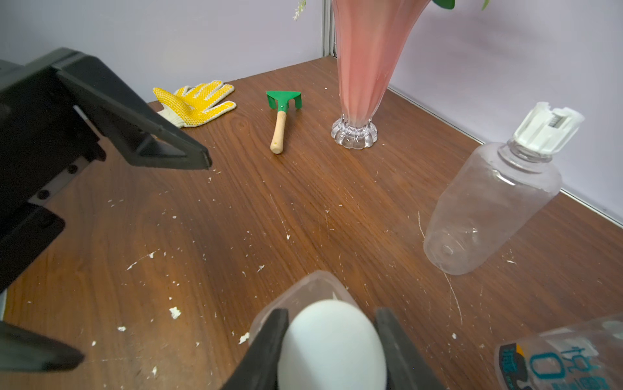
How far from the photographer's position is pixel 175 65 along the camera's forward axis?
1.701 ft

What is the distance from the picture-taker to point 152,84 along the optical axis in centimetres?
51.4

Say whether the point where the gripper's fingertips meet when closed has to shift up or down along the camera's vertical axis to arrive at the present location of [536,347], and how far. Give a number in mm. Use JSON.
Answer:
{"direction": "down", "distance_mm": 64}

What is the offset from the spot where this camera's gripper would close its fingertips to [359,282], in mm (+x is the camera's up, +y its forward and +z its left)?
(-48, 174, -45)

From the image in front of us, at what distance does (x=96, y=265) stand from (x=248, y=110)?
36.5 cm

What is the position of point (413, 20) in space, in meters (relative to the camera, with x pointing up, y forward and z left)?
(0.208, 0.277, -0.115)

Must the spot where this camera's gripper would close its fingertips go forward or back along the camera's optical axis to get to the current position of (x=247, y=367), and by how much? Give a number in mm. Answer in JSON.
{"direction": "back", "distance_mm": 34}

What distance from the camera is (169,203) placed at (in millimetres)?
329

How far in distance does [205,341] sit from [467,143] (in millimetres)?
544

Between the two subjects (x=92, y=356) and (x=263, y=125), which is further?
(x=263, y=125)

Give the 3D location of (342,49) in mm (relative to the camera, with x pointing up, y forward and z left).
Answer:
(200, 319, -29)

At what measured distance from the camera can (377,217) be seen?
331mm

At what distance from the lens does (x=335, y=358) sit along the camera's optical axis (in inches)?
2.74

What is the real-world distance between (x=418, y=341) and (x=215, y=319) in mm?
219

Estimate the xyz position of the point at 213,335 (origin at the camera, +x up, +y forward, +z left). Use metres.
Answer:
(-0.135, 0.228, 0.114)

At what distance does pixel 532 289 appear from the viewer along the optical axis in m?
0.274

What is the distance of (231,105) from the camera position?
495 millimetres

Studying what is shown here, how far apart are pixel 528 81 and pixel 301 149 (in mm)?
404

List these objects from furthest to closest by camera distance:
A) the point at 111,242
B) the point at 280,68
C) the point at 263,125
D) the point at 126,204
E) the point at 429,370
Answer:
the point at 280,68
the point at 263,125
the point at 126,204
the point at 111,242
the point at 429,370

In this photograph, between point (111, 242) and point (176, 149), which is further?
point (111, 242)

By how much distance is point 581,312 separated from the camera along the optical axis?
0.847 feet

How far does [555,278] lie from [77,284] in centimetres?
58.8

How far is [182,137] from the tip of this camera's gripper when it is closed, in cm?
12.2

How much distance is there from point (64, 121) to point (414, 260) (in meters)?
0.333

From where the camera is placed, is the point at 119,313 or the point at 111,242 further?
the point at 111,242

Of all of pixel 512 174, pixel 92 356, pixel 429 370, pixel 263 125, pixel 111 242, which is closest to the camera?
pixel 429 370

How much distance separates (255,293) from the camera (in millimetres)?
256
